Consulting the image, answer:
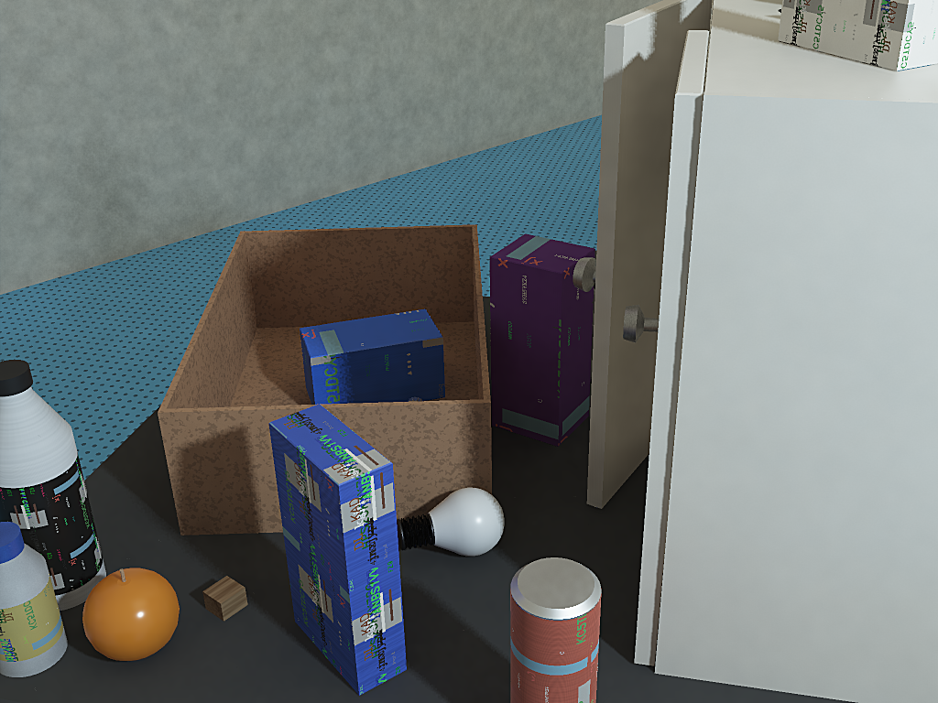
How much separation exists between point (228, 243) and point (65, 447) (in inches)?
117.96

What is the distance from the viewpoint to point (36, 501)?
0.749m

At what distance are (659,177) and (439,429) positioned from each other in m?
0.263

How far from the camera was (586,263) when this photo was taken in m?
0.821

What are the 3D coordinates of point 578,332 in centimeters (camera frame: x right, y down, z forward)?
(10.0, -1.7, 95.3)

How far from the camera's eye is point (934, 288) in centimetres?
55.7

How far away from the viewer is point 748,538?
0.657m

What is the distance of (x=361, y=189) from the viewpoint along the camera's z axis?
4.140 m

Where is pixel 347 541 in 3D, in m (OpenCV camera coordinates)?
(-0.076, 0.118, 0.653)

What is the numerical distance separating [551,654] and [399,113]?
3.750 metres

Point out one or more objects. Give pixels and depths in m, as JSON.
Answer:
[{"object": "bottle", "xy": [46, 487], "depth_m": 0.748}, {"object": "block", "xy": [225, 598], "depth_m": 0.779}]

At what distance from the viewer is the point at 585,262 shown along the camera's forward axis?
0.822 meters

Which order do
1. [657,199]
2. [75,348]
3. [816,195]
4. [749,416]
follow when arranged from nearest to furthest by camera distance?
[816,195] < [749,416] < [657,199] < [75,348]

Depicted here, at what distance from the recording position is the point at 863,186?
1.772 ft

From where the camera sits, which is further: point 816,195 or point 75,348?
point 75,348

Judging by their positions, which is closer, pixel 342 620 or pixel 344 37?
pixel 342 620

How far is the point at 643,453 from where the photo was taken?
0.946 metres

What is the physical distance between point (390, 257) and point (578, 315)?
0.974 ft
